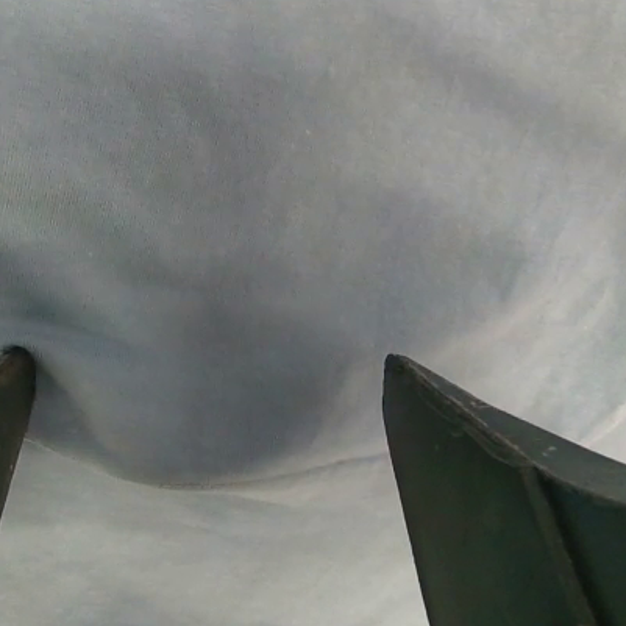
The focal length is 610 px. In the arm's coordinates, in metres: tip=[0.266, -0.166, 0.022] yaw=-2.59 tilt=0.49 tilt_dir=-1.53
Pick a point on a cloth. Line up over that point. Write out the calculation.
Cloth: pixel (219, 163)
Going straight down, the gripper lands at: (193, 337)
Gap right in the image: about 0.006 m
Gap up in the image: about 0.047 m
Image right, in the arm's axes = (cos(yaw), sin(yaw)) = (cos(-2.59), sin(-2.59)) = (-0.852, -0.524)
Image up, in the arm's axes = (-sin(yaw), cos(yaw)) = (0.524, -0.852)
Move = gap right * image right + gap up * image up = 0.006 * (-0.852, -0.524) + 0.047 * (0.524, -0.852) = (0.020, -0.043) m
New position = tip + move = (0.266, -0.166) + (0.020, -0.043) = (0.286, -0.209) m
Distance to move = sqrt(0.020^2 + (-0.043)^2) = 0.047 m
Lined up already (within 0.02 m)? 0.047 >= 0.02, so no
